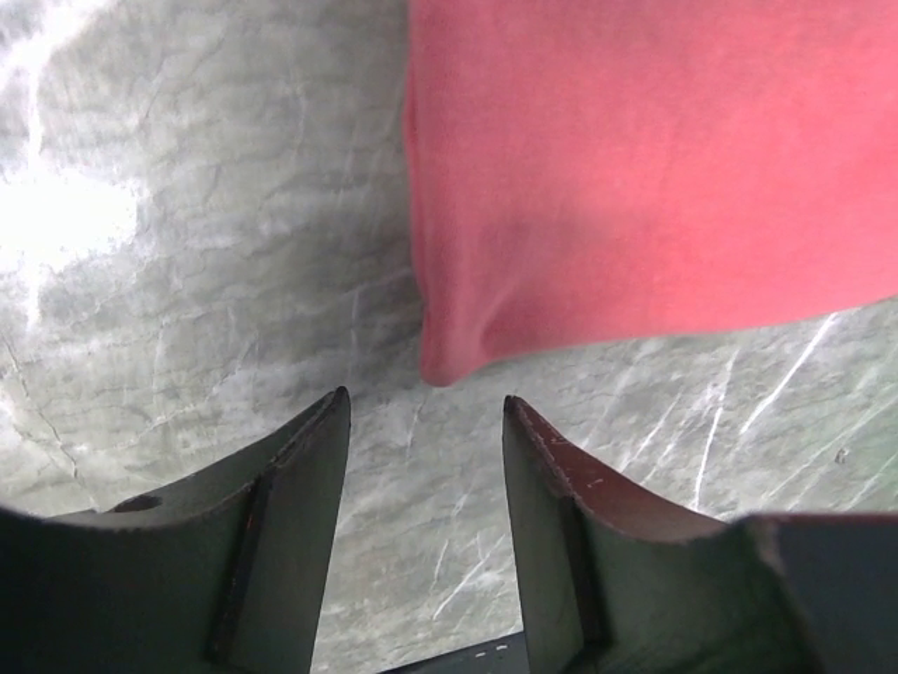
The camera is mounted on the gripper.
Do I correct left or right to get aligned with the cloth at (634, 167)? right
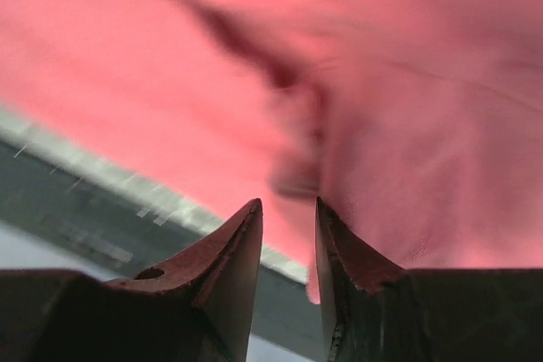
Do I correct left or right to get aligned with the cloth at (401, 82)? right
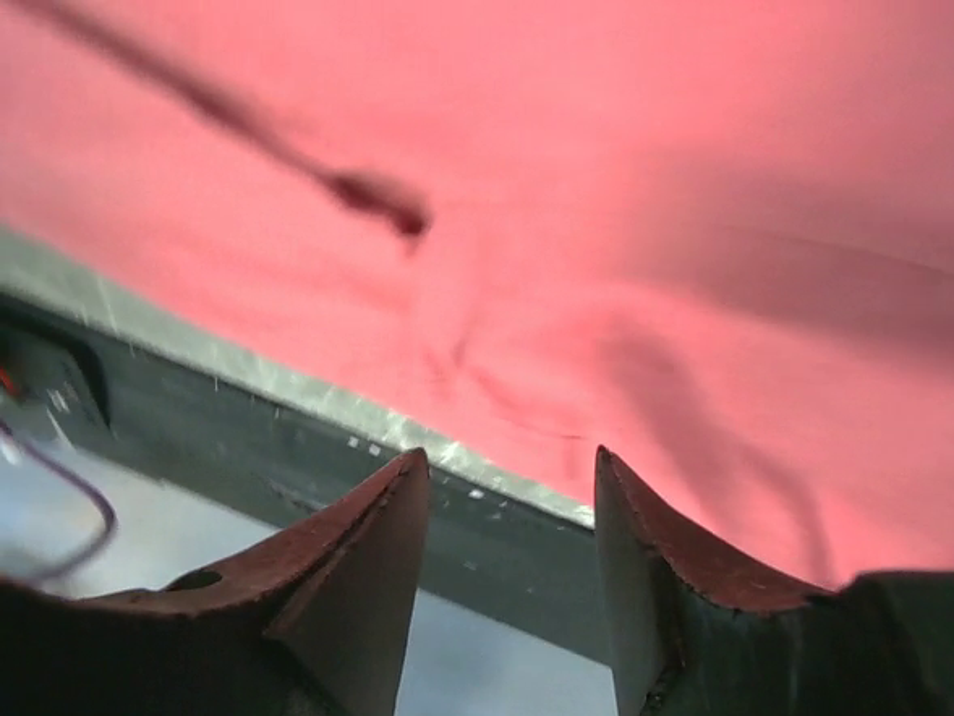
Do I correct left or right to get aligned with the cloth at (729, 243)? right
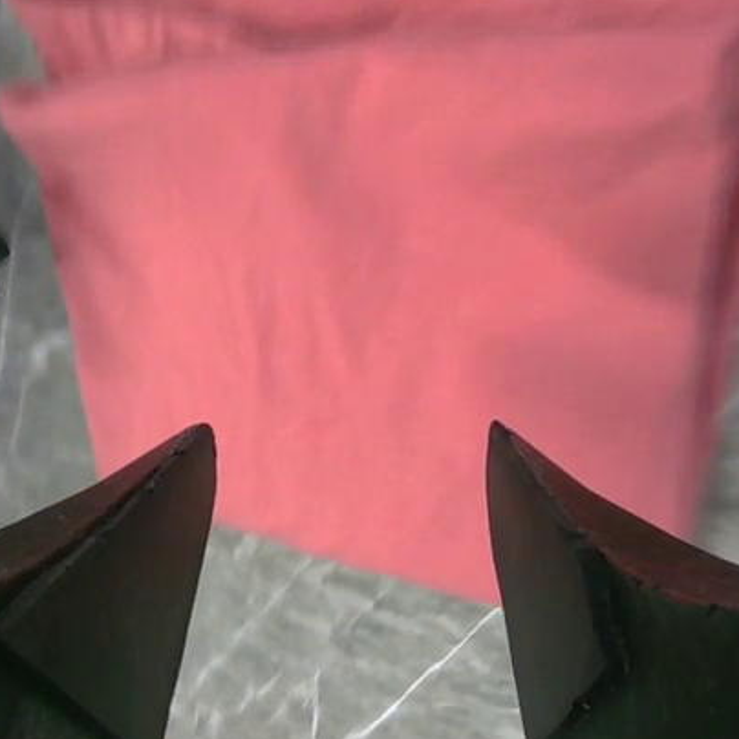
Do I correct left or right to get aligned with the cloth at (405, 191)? right
